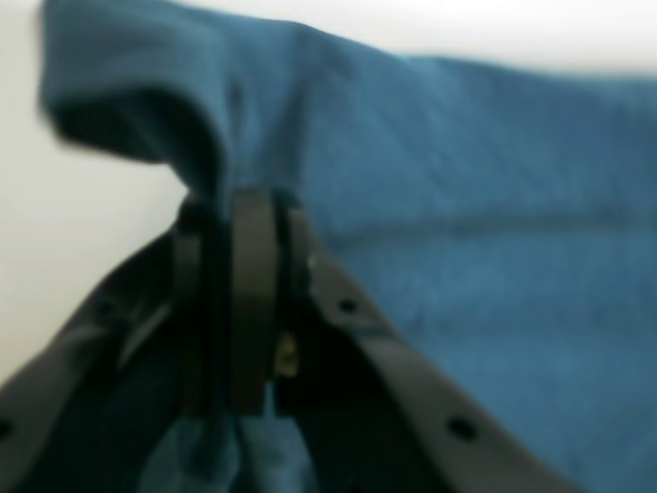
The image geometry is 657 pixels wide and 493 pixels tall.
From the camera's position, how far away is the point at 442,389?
0.07 metres

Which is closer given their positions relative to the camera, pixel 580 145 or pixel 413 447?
pixel 413 447

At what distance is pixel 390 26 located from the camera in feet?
0.68

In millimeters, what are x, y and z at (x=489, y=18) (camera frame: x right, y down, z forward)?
(60, -88, 220)

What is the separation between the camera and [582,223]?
0.21 meters

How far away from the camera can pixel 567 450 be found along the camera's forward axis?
0.20 metres

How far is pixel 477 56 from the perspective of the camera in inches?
8.56

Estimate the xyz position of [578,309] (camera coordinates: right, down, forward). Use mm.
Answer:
(86, 23, 204)

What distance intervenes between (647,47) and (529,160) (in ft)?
0.27

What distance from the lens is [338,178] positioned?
17.3 cm

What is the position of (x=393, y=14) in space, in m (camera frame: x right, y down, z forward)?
(0.023, -0.088, 0.209)

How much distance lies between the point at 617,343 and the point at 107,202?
189mm

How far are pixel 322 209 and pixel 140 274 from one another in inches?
3.36

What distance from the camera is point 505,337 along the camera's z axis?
0.19 m

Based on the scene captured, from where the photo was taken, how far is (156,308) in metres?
0.09

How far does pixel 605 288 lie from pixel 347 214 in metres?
0.10

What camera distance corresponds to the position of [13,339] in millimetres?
168

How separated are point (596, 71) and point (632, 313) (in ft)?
0.30

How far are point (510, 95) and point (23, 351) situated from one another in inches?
7.60

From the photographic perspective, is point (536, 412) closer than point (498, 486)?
No

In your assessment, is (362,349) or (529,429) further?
(529,429)
